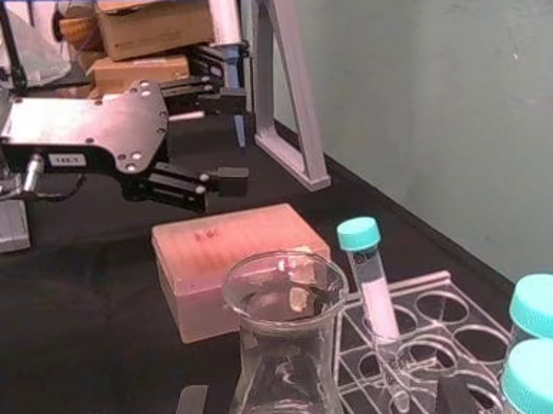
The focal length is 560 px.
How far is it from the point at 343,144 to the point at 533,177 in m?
0.611

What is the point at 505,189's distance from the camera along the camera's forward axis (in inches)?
37.16

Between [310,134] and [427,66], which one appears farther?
[427,66]

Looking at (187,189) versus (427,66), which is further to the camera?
(427,66)

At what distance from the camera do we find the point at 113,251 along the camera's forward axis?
510 millimetres

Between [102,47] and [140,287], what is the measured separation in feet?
6.140

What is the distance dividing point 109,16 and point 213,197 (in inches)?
54.71

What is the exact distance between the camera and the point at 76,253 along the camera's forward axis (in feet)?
1.665

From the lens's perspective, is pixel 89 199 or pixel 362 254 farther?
pixel 89 199

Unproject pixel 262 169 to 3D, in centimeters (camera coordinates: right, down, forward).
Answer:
(-1.7, -4.6, 68.3)

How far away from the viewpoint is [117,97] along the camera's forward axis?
364mm

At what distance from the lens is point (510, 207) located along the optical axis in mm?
940

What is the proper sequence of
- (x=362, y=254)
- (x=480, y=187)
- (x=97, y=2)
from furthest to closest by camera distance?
(x=97, y=2)
(x=480, y=187)
(x=362, y=254)

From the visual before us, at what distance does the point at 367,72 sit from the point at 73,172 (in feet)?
3.283

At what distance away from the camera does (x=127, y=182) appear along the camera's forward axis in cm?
33.4

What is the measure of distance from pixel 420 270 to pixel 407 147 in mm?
731

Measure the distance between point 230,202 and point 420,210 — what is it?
2.203 feet

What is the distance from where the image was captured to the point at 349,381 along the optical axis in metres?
0.358

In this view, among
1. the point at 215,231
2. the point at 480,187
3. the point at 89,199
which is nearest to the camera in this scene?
the point at 215,231

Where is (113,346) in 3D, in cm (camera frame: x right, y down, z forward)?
(-11.3, 9.7, 39.7)

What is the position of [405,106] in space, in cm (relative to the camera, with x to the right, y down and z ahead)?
(26.7, -20.9, 115.6)

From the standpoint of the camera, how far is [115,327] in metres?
0.416

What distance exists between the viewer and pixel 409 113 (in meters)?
1.147
